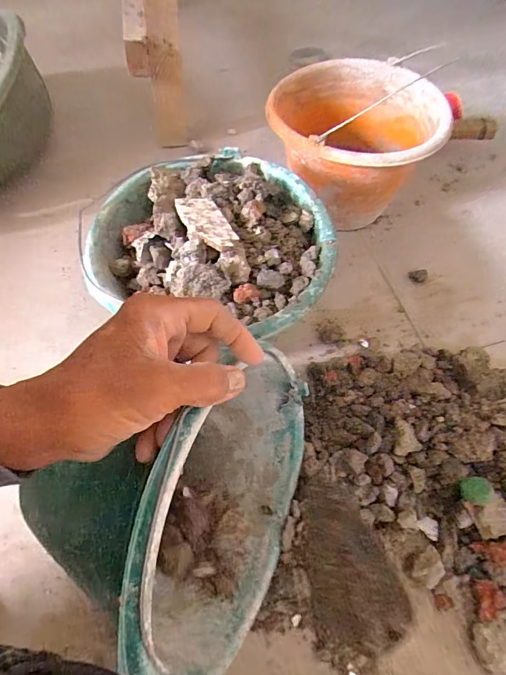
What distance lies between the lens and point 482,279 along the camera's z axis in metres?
0.607

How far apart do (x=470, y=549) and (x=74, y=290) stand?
630 millimetres

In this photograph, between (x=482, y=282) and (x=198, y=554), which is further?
(x=482, y=282)

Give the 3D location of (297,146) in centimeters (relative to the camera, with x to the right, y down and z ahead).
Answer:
(6.2, -26.8, 54.8)

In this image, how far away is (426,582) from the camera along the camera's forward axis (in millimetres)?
403

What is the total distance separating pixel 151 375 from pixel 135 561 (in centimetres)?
10.0

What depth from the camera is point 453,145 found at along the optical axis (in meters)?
0.693

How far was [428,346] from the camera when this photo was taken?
554 mm

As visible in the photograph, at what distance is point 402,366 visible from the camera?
523mm

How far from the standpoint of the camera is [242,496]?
0.448m

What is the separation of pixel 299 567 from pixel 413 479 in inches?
6.30

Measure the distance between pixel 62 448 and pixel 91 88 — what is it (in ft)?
3.162

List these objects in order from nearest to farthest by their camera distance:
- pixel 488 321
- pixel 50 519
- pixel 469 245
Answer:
pixel 50 519 → pixel 488 321 → pixel 469 245

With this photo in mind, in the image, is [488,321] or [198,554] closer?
[198,554]

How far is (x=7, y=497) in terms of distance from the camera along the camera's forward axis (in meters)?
0.454

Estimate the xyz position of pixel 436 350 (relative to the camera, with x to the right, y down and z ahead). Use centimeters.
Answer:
(25.6, 1.8, 54.5)

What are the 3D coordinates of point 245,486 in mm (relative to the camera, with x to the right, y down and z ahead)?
(-9, 173, 451)

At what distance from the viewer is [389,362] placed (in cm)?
53.0

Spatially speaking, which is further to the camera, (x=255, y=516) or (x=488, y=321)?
(x=488, y=321)

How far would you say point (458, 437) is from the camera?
0.431 meters

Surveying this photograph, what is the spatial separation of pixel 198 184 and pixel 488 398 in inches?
17.27

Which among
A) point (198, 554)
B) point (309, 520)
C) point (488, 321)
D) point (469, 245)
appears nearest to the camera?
point (198, 554)

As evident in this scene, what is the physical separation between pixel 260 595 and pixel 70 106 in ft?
3.579
